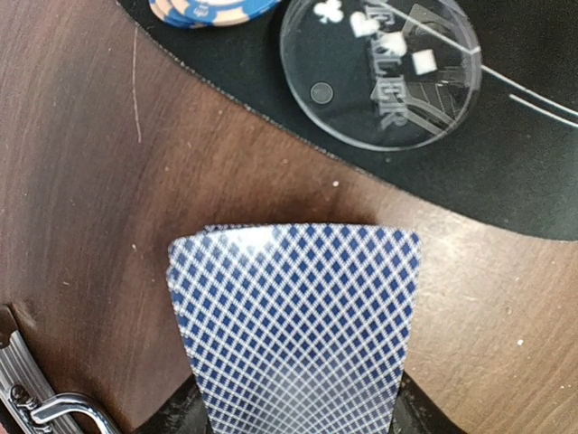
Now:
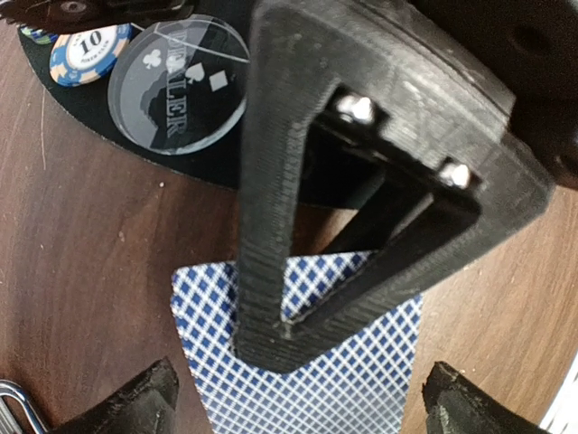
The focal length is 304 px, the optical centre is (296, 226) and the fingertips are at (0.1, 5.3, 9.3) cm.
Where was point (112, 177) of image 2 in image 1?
[258, 164]
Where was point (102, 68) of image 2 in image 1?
[255, 8]
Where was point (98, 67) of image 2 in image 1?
[248, 6]
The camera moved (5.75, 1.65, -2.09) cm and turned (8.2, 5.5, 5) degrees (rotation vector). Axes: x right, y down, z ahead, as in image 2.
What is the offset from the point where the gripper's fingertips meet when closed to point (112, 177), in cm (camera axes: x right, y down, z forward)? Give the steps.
Match in image 1: (258, 164)
Lens distortion: too large to triangulate
Depth ≈ 11.3 cm
Right of the camera ≈ -7.9 cm
Down from the camera ≈ -2.1 cm
From the fingertips = (right, down, depth) − fingertips = (-7.9, -2.1, 11.3) − (0.1, 5.3, 9.3) = (-8.0, -7.4, 2.0) cm
Is that point where the fingertips would close? no
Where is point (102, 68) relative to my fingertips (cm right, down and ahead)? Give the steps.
Match in image 1: (255, 8)
Lens distortion: too large to triangulate
Depth ≈ 9.8 cm
Right of the camera ≈ -8.1 cm
Down from the camera ≈ -6.6 cm
From the fingertips = (right, down, depth) − fingertips = (-8.1, -6.6, 9.8) − (0.1, 5.3, 9.3) = (-8.2, -11.9, 0.5) cm
Is that point where the fingertips would close? no
